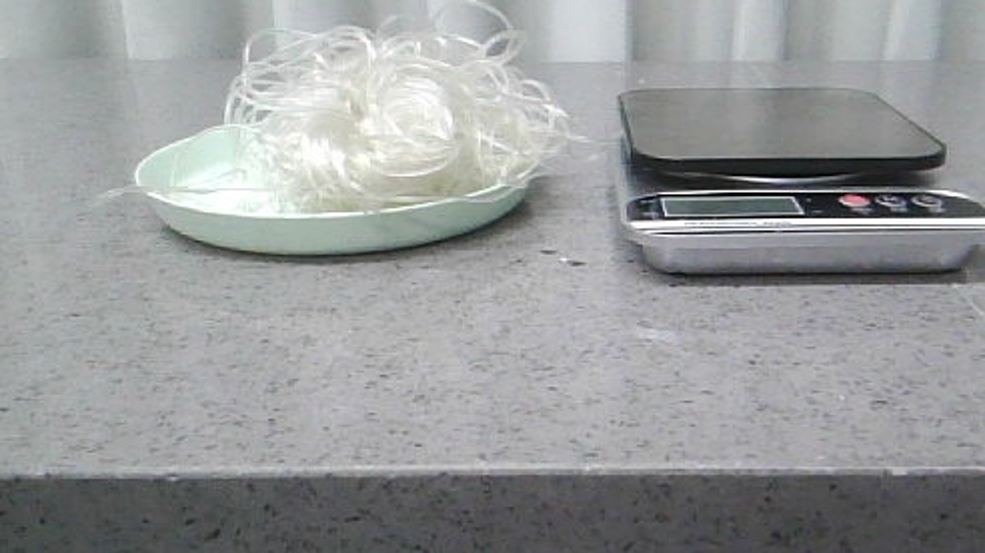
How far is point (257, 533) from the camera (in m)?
0.265
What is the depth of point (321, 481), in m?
0.259
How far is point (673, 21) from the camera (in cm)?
91.0
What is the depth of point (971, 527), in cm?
26.4
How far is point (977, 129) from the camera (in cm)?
93.3
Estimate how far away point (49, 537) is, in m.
0.264
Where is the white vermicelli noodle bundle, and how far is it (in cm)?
(435, 105), 39.6 cm
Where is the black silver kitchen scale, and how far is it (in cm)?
(723, 181), 42.0 cm
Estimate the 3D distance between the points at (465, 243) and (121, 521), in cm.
19.5
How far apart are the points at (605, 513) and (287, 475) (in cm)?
8.5
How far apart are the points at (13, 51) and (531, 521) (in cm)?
81.6
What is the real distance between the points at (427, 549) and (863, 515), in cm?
11.8
